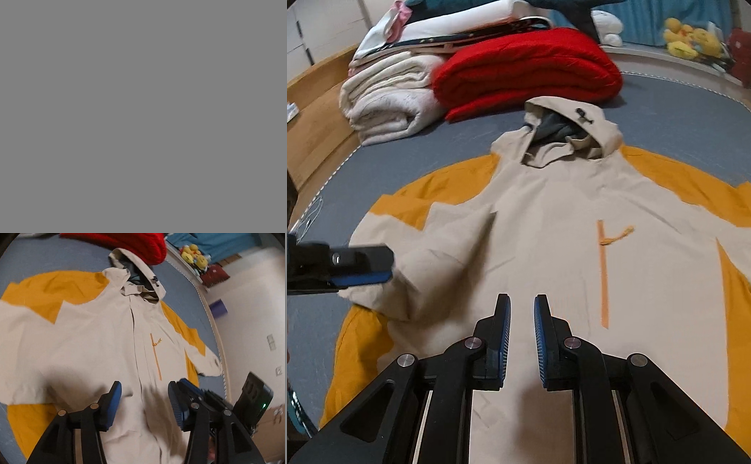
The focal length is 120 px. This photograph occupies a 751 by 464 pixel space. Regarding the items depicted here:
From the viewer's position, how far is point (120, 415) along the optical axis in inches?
7.98

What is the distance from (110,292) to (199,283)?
1307mm

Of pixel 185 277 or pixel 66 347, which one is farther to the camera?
pixel 185 277

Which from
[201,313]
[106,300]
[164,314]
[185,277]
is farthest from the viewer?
[185,277]

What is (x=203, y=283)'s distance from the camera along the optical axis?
1.081 m

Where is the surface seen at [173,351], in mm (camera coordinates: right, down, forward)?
(112, 10, 401)

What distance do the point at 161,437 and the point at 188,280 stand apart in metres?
1.410

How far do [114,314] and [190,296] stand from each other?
0.819 meters

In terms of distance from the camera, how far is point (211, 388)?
57.0 centimetres

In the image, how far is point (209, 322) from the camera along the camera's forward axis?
967mm

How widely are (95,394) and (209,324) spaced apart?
109.1cm

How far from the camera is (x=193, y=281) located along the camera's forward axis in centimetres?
109.5

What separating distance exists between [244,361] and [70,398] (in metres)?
1.460

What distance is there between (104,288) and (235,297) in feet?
5.150

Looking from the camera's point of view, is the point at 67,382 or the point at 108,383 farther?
the point at 108,383

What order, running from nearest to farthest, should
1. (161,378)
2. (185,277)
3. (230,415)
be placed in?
1. (230,415)
2. (161,378)
3. (185,277)

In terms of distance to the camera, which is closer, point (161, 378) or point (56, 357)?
point (56, 357)

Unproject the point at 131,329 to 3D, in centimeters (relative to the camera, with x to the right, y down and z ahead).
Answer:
(-2.9, -4.8, 29.7)

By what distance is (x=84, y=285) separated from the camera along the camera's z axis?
0.792 ft

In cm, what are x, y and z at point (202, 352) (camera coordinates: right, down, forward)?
(33.9, 1.8, 58.5)

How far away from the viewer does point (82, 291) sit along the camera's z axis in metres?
0.232

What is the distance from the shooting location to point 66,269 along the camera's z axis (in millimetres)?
233

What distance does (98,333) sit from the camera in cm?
23.4
